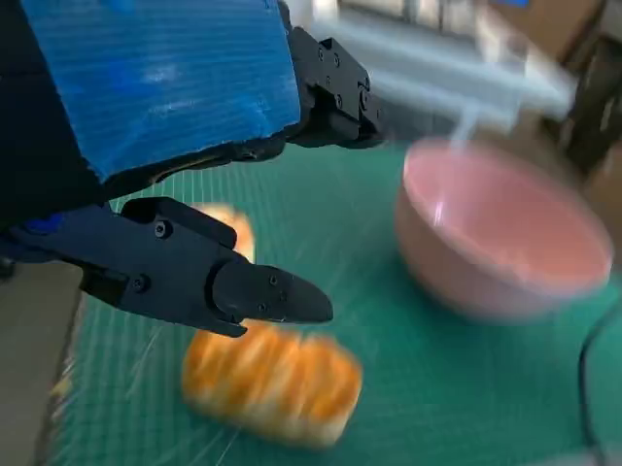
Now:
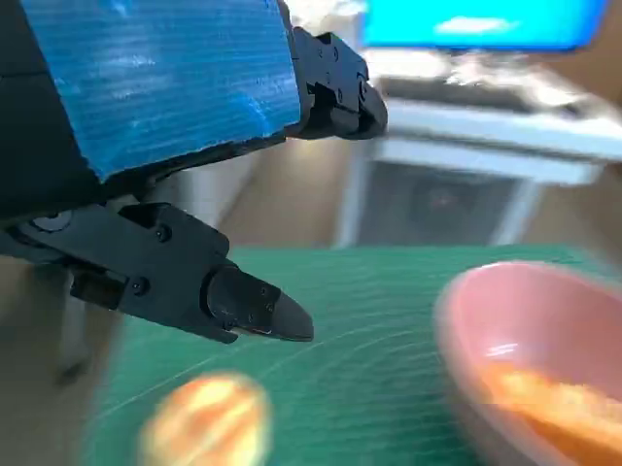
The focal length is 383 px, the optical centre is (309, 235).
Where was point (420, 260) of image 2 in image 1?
[377, 160]
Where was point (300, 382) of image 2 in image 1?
[282, 235]
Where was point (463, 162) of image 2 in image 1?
[411, 93]
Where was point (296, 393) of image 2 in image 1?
[279, 242]
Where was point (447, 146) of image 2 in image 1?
[400, 75]
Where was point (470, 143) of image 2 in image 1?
[421, 74]
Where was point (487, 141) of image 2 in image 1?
[435, 74]
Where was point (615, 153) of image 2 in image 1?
[538, 99]
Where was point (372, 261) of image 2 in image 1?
[337, 156]
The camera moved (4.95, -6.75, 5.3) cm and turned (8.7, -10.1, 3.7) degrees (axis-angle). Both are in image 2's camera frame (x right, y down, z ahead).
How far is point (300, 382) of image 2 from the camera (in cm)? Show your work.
Match in image 1: (282, 235)
Lens distortion: small
Corrected for the turn = (282, 235) rotated by (-8.7, 10.1, -3.7) degrees = (352, 293)
Disparity in y = 293 - 382 = -89 px
Pixels from centre = 293 - 235 = 58 px
Depth = (focal length * move down - pixels from centre * move ahead) / disparity = (383 * (-6.75) - 58 * 5.3) / (-89) = (-2585.25 - 307.4) / (-89) = -2892.65 / (-89) = 32.5 cm
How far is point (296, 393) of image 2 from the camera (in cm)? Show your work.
Match in image 1: (279, 242)
Lens distortion: small
Corrected for the turn = (279, 242) rotated by (-8.7, 10.1, -3.7) degrees = (349, 301)
Disparity in y = 301 - 393 = -92 px
Pixels from centre = 301 - 235 = 66 px
Depth = (focal length * move down - pixels from centre * move ahead) / disparity = (383 * (-6.75) - 66 * 5.3) / (-92) = (-2585.25 - 349.8) / (-92) = -2935.05 / (-92) = 31.9 cm
